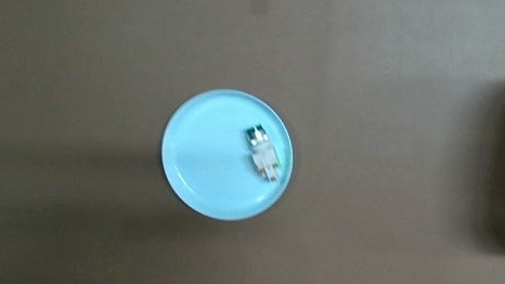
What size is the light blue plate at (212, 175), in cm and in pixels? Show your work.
Real span ≈ 18.4 cm
Opposite edges: (162, 155), (292, 155)
Span in pixels = 292 − 162 = 130 px
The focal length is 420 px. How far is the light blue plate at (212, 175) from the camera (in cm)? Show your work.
Distance = focal length × real span ÷ span in pixels = 420 × 18.4 ÷ 130 = 59.4 cm
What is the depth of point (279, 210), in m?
0.618
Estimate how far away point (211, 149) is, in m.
0.600
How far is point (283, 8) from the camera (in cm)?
56.2
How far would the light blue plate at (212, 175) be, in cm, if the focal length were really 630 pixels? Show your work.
Distance = focal length × real span ÷ span in pixels = 630 × 18.4 ÷ 130 = 89.2 cm
